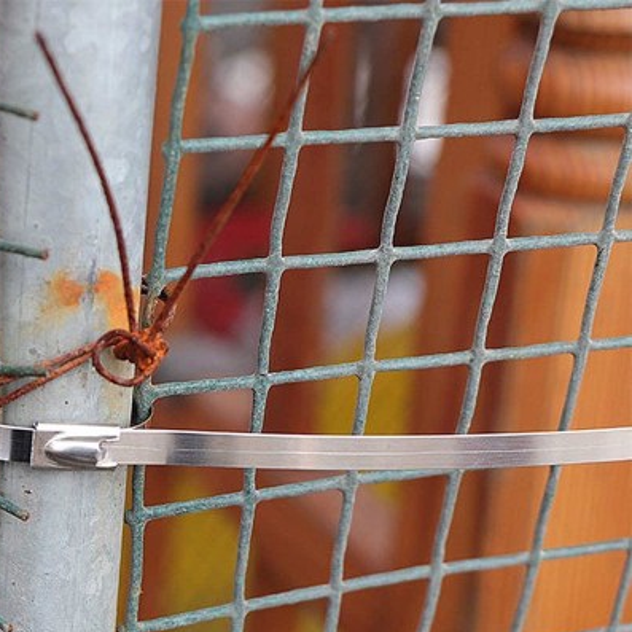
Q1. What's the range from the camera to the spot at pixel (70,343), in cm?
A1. Estimated at 31.9 cm.

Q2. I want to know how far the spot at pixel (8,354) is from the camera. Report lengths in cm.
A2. About 32.0 cm.

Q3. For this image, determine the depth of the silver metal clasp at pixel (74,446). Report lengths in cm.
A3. It's 32.3 cm away.

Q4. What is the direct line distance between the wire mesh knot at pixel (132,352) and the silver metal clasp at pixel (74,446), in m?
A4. Roughly 0.016 m in a straight line.

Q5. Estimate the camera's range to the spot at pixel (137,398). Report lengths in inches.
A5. About 13.0 in.

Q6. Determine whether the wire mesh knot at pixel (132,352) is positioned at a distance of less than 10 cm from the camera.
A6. No

